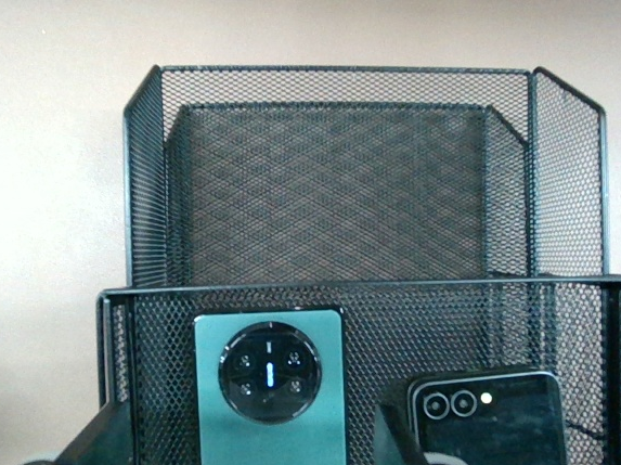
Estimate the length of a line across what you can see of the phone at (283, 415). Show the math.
Physical size: about 7.0 cm
Endpoints: (198, 418), (344, 413)
Size in the image = sqrt((344 - 198)^2 + (418 - 413)^2) = 146 px
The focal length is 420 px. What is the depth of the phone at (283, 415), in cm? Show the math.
Distance = focal length * physical size / size in the image = 420 * 7.0 / 146 = 20.1 cm
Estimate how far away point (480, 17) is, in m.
0.342
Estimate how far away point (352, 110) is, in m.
0.333
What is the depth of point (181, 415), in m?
0.210
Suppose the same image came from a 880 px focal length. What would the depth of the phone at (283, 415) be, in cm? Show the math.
Distance = focal length * physical size / size in the image = 880 * 7.0 / 146 = 42.2 cm
